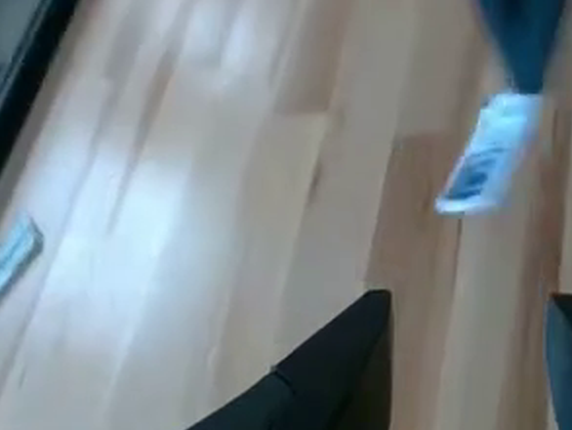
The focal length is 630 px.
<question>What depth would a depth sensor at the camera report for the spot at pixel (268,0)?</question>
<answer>Roughly 0.415 metres</answer>
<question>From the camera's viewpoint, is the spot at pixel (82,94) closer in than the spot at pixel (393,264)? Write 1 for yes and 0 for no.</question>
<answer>0</answer>
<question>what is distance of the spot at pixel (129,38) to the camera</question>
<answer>Roughly 0.489 metres</answer>
